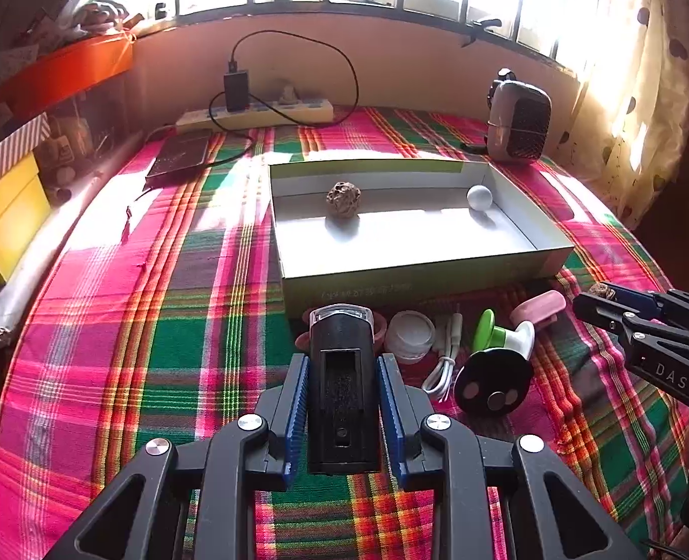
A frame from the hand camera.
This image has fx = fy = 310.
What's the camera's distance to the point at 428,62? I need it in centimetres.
Maybe 49.3 centimetres.

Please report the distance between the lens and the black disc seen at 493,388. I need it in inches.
Maybe 5.7 inches.

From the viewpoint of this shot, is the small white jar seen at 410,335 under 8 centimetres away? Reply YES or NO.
NO

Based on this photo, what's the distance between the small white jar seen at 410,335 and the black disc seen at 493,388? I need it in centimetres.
Around 5.5 centimetres, point to point.

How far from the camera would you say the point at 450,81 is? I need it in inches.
I'd estimate 20.8 inches.

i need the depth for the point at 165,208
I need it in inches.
Looks like 10.5 inches.

